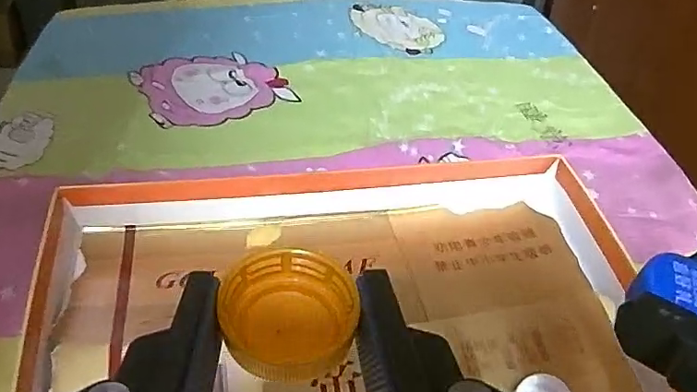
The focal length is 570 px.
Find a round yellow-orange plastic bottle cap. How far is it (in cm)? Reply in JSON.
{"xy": [284, 305], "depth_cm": 10.8}
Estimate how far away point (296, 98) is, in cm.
42.4
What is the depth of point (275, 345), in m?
0.103
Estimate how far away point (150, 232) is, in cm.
30.8
